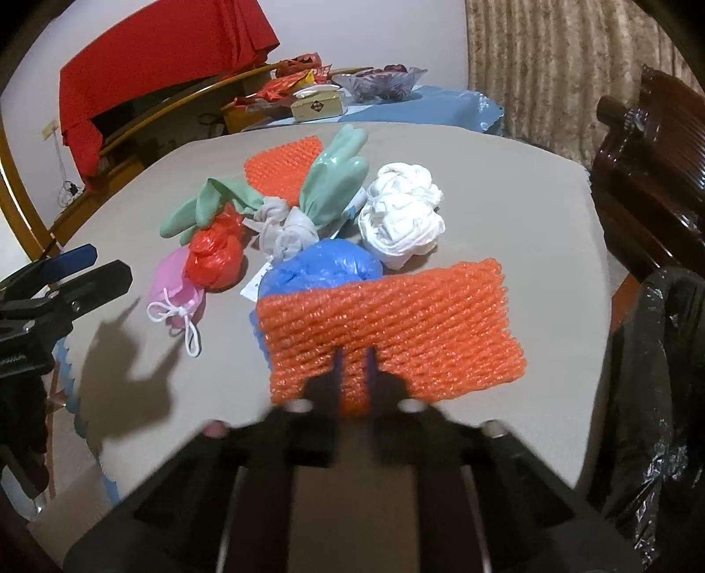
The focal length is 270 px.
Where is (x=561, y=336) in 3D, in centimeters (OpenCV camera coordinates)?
(13.0, 2.9, 13.1)

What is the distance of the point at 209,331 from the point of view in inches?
6.98

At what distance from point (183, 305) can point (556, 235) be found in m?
0.315

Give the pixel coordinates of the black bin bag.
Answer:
[661, 352]

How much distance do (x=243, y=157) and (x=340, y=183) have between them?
37.4cm

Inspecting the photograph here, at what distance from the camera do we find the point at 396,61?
142.8 centimetres

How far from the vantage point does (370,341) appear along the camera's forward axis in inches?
4.74

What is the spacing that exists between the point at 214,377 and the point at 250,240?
0.444 feet

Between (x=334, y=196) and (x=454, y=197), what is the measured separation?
0.128 meters

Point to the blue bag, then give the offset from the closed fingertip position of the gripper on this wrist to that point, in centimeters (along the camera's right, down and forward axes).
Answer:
[321,268], offset (-1.9, -4.8, 1.9)

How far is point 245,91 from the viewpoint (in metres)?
0.994

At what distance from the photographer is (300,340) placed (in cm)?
12.0

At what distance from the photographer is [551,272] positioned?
0.537 feet

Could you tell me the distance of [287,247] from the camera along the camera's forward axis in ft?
0.560

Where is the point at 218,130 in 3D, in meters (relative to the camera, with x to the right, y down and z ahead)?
(-0.775, -0.908, 1.209)

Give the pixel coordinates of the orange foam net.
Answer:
(396,325)

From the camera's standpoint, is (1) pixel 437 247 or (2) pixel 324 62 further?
(2) pixel 324 62

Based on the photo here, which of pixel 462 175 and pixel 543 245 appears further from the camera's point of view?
pixel 462 175

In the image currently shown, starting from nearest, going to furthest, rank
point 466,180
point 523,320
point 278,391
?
point 278,391
point 523,320
point 466,180

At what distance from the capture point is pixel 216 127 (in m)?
1.203
